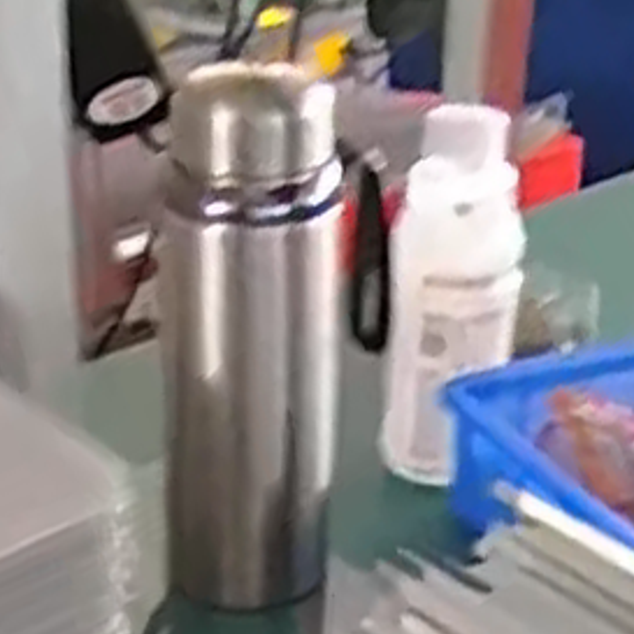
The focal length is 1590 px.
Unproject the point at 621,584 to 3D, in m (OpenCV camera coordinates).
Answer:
(0.117, 0.103, 0.618)

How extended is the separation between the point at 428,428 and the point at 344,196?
185 millimetres

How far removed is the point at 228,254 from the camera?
673 mm

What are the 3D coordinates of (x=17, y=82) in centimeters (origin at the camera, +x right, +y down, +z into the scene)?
(-15.5, -12.1, 81.9)

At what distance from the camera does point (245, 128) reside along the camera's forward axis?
676 mm

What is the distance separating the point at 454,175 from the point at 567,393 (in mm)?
126

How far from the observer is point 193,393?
696 millimetres

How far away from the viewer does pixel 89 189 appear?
2.843ft

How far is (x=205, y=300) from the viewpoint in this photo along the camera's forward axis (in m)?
0.673

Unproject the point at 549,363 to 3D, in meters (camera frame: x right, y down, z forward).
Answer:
(0.122, 0.025, 0.846)

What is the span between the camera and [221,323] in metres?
0.685

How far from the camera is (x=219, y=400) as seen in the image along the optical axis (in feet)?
2.308

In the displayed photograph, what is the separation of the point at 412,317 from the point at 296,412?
0.387 feet

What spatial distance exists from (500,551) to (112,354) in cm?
40.2

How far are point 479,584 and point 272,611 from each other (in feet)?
0.493

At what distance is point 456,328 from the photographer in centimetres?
81.5

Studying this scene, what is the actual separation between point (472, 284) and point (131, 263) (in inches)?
9.16

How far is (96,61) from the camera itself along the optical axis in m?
0.848
